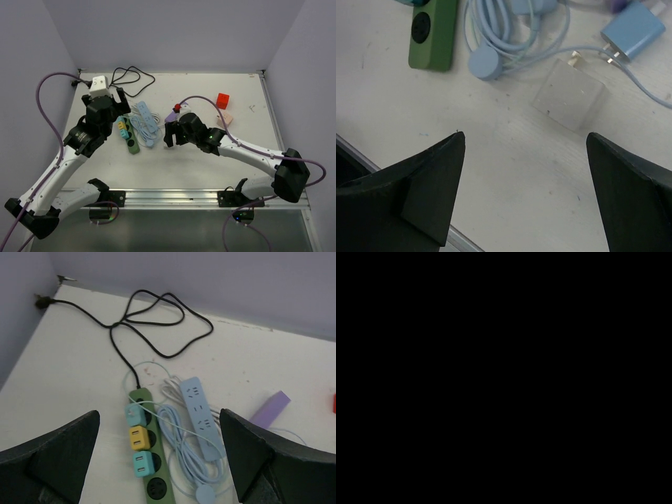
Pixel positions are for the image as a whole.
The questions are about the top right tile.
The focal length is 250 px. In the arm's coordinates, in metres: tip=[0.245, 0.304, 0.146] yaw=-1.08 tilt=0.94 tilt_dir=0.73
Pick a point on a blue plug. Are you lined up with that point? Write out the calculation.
Blue plug: at (633, 30)
Going straight down, the gripper lands at: (563, 128)
Gap right in the image ≈ 0.071 m
Gap up in the image ≈ 0.092 m
Image right, in the arm's axes = (cos(yaw), sin(yaw)) = (cos(-1.08), sin(-1.08)) = (0.471, -0.882)
Image up, in the arm's axes = (-sin(yaw), cos(yaw)) = (0.882, 0.471)
Move = gap right · image right + gap up · image up = 0.071 · (0.471, -0.882) + 0.092 · (0.882, 0.471) = (0.115, -0.019) m
Goal = tip + move = (0.245, 0.304) + (0.115, -0.019) = (0.360, 0.285) m
Distance to move = √(0.115² + (-0.019)²) = 0.117 m
Lined up (within 0.02 m)? 0.117 ≥ 0.02, so no
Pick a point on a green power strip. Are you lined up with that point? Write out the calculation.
Green power strip: at (443, 1)
Going straight down, the gripper lands at: (563, 128)
Gap right in the image ≈ -0.131 m
Gap up in the image ≈ 0.145 m
Image right, in the arm's axes = (cos(yaw), sin(yaw)) = (cos(-1.08), sin(-1.08)) = (0.471, -0.882)
Image up, in the arm's axes = (-sin(yaw), cos(yaw)) = (0.882, 0.471)
Move = gap right · image right + gap up · image up = -0.131 · (0.471, -0.882) + 0.145 · (0.882, 0.471) = (0.066, 0.184) m
Goal = tip + move = (0.245, 0.304) + (0.066, 0.184) = (0.311, 0.488) m
Distance to move = √(0.066² + 0.184²) = 0.195 m
Lined up (within 0.02 m)? 0.195 ≥ 0.02, so no
